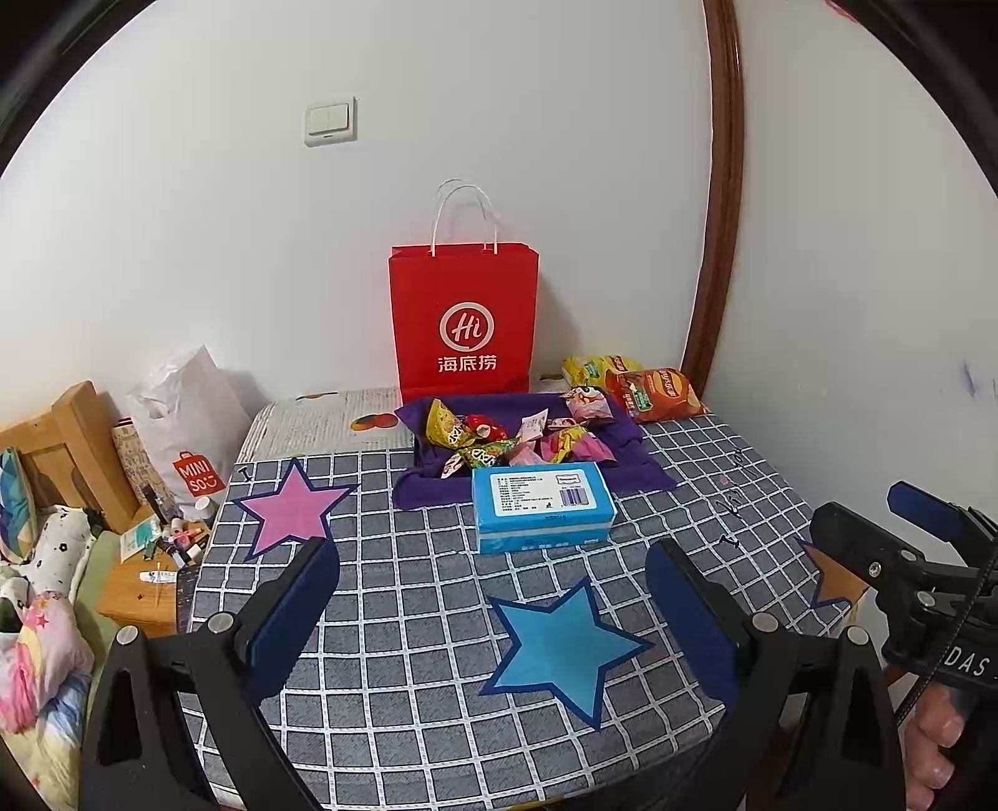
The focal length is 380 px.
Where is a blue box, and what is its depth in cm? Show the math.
Location: (542, 505)
Endpoints: (475, 511), (614, 503)
Apparent span = sqrt((614 - 475)**2 + (511 - 503)**2) = 139 px
Real span ~ 15.7 cm
Distance from the camera = focal length * real span / apparent span = 380 * 15.7 / 139 = 42.9 cm
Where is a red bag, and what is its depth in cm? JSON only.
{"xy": [462, 302], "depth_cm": 55.1}
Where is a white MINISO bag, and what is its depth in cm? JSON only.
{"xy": [192, 423], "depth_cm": 50.5}
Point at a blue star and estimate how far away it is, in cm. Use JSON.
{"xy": [562, 651], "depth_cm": 31.8}
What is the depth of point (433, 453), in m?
0.551
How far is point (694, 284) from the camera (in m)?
0.762
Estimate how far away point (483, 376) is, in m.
0.637
